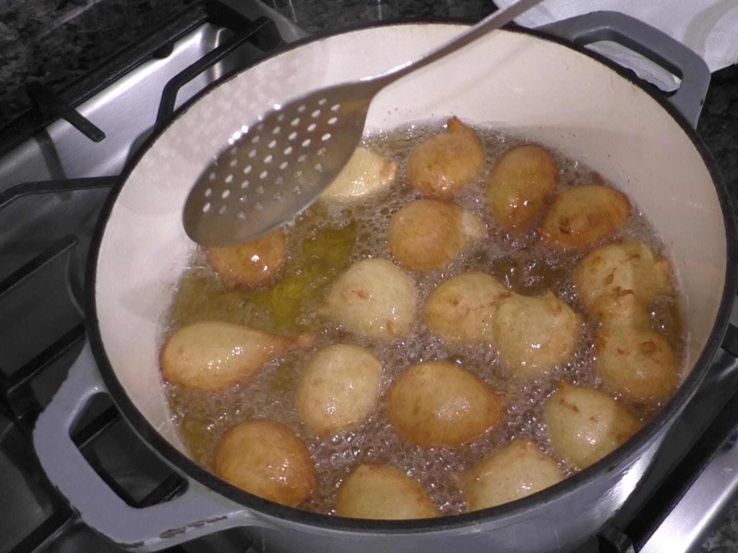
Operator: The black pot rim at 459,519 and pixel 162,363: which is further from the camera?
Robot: Pixel 162,363.
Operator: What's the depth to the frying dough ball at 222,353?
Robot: Around 518 millimeters.
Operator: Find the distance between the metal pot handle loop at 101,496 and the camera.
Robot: Around 421 millimeters.
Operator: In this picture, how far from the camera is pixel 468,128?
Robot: Around 614 millimeters.
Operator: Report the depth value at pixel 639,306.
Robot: Around 537 millimeters.
